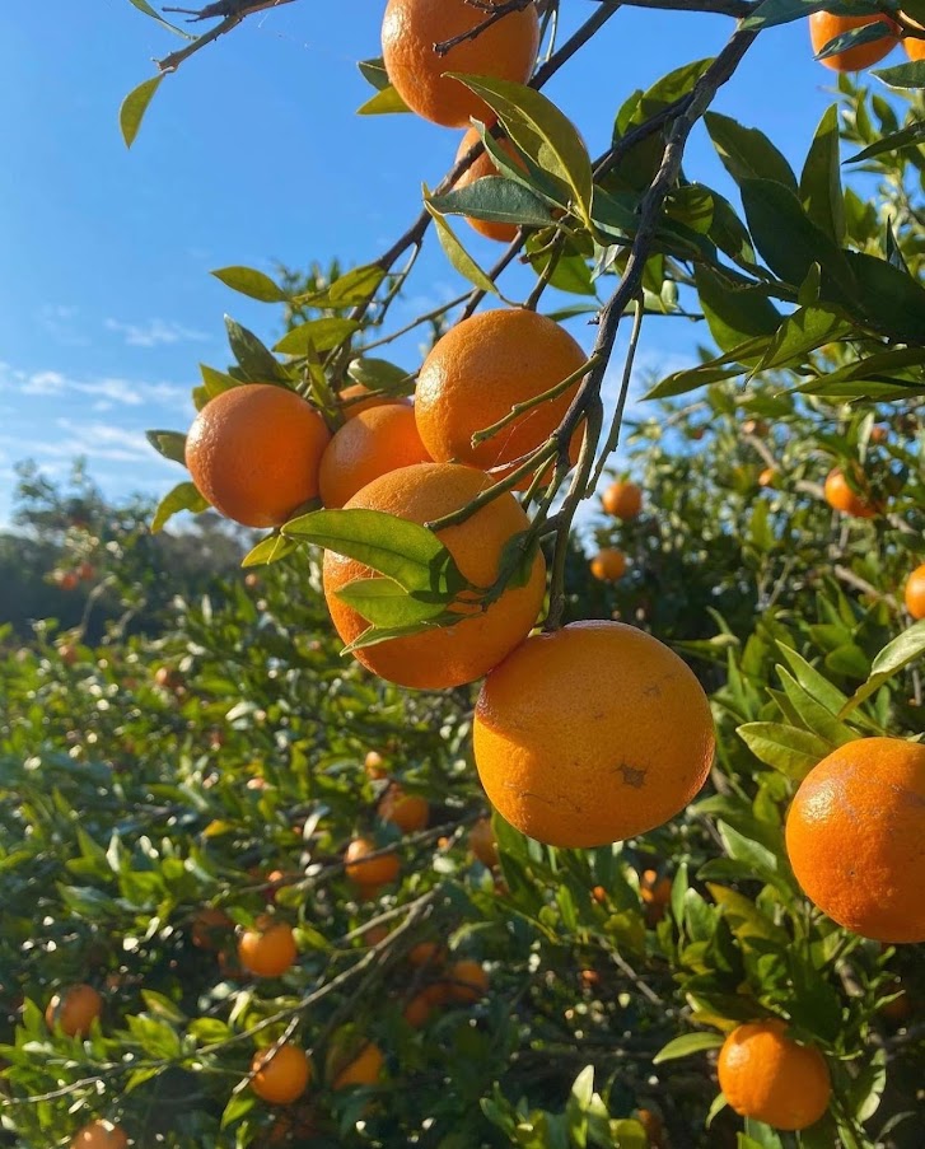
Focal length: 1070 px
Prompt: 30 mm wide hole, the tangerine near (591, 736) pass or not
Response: nope

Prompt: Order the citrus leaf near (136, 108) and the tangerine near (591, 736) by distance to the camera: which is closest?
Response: tangerine

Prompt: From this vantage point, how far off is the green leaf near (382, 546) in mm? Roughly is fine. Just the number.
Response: 305

